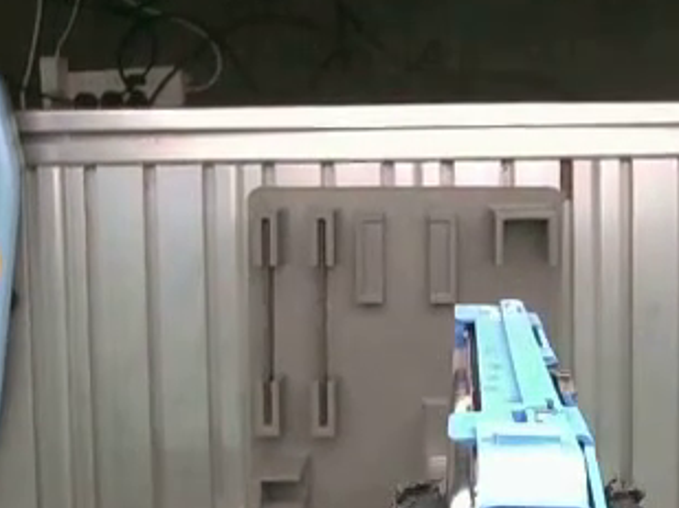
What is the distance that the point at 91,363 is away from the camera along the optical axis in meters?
0.616

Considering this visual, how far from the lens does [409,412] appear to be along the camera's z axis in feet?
1.917

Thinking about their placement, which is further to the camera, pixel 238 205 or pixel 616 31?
pixel 616 31

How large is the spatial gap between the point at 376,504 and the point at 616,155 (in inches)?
11.16

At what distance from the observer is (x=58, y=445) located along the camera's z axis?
0.625m

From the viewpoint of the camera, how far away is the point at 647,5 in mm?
1327

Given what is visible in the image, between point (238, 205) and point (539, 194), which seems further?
point (238, 205)

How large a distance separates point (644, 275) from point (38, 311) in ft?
1.338

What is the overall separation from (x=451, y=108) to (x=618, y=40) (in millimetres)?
889

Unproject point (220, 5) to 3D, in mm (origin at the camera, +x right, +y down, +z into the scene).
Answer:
(-189, -401, 1410)

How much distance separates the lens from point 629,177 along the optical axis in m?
0.561

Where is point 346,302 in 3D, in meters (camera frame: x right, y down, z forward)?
(0.006, 0.031, 0.579)

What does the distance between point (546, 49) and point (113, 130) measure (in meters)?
0.928

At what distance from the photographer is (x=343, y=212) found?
0.571m

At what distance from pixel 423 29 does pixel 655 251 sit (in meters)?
0.887

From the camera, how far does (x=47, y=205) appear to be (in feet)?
1.989

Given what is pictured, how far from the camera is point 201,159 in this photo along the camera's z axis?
59.1 centimetres

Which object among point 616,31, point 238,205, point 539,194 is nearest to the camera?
point 539,194

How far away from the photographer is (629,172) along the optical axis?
561mm

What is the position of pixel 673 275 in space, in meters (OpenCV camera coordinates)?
(0.225, 0.015, 0.564)

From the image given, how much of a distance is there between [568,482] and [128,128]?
506mm

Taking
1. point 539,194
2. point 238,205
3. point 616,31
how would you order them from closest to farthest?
point 539,194, point 238,205, point 616,31

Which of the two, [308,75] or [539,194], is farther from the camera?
[308,75]
